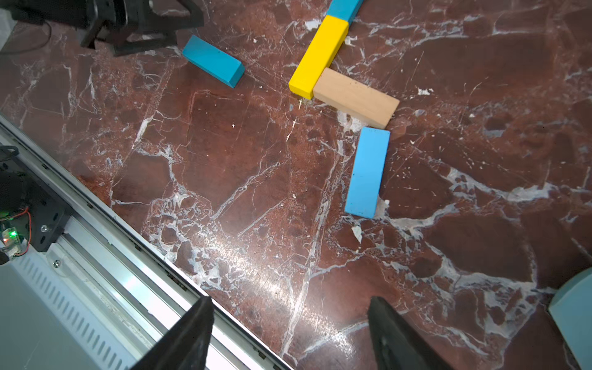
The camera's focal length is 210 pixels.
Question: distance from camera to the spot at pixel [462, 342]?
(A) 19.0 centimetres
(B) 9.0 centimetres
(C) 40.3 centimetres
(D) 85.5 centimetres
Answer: A

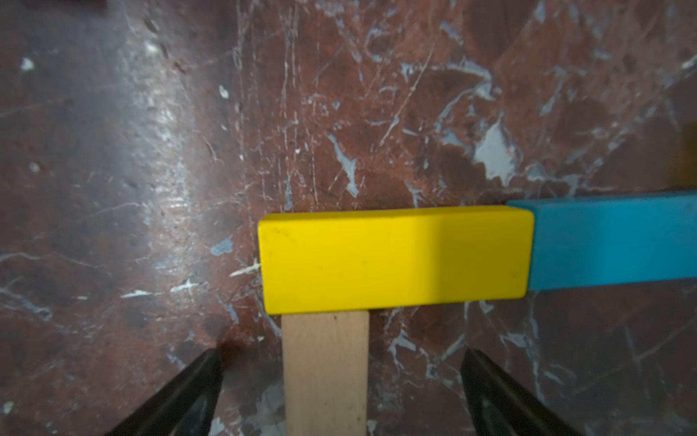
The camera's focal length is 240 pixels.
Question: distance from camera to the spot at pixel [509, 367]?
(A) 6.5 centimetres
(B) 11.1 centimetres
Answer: B

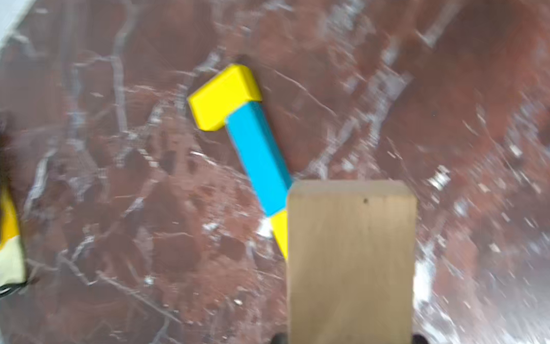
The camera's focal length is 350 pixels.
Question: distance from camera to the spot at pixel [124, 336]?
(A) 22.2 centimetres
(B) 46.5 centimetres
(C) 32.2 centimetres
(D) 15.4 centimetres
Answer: B

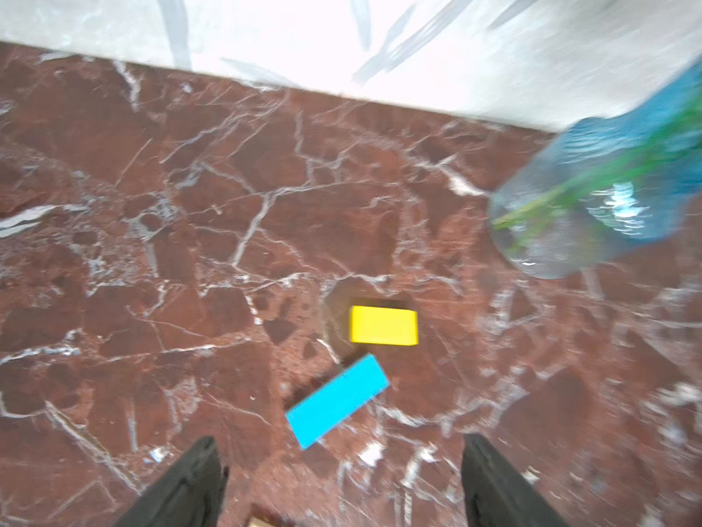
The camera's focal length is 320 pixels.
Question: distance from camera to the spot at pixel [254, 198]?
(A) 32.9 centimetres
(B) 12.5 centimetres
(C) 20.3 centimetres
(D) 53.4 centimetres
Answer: A

